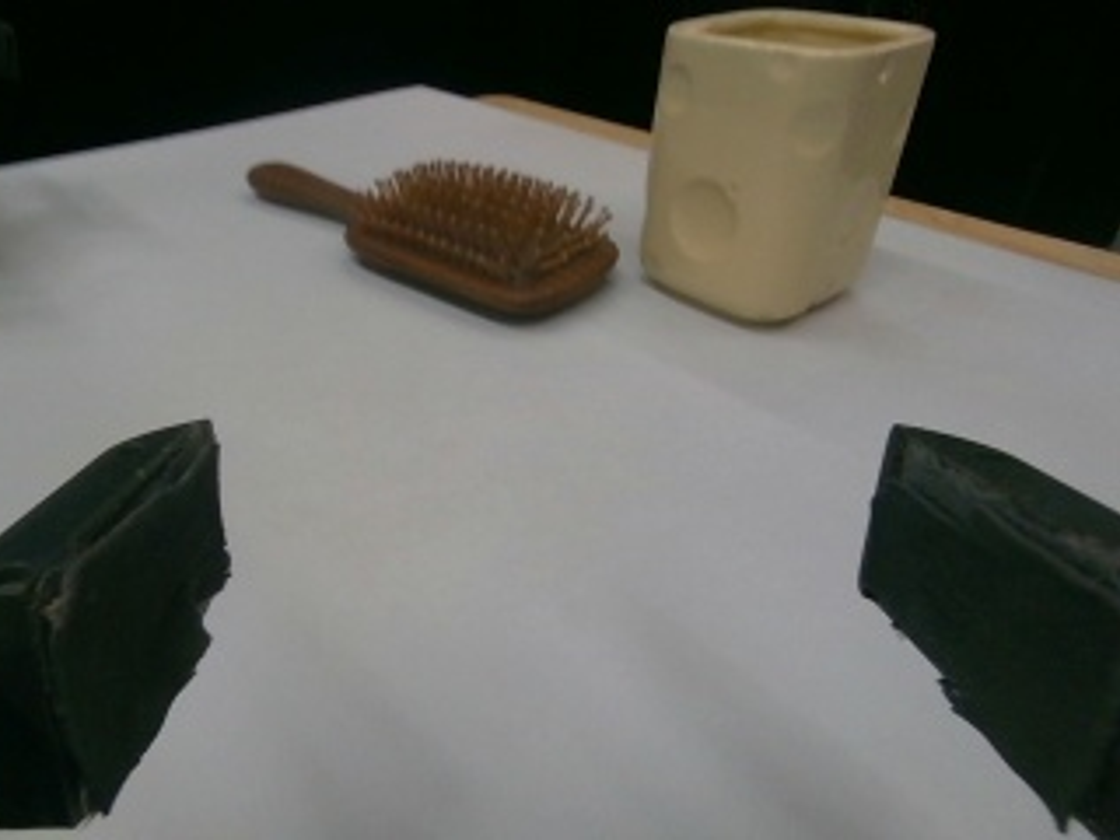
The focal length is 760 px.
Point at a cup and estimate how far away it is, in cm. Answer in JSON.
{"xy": [789, 89], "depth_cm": 26.6}
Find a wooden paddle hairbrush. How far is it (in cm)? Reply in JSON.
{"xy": [467, 229], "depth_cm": 33.9}
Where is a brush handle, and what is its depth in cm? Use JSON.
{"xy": [281, 183], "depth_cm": 43.8}
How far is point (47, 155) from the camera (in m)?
1.117
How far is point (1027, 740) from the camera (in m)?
0.066
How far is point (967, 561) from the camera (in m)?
0.071
